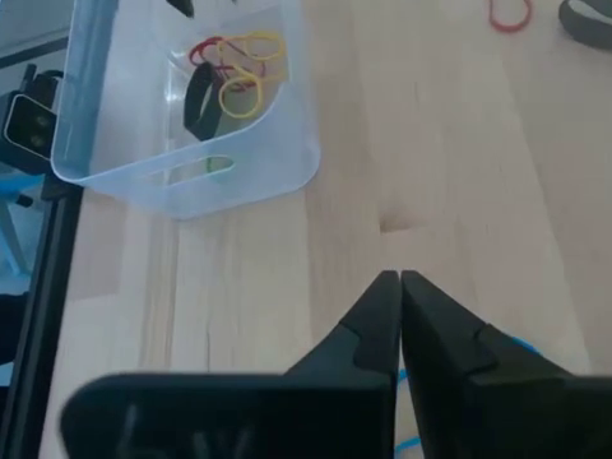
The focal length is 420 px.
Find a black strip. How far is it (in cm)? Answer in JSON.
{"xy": [26, 408], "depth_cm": 26.8}
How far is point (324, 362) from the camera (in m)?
0.061
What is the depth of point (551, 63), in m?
0.258
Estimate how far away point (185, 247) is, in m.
0.280
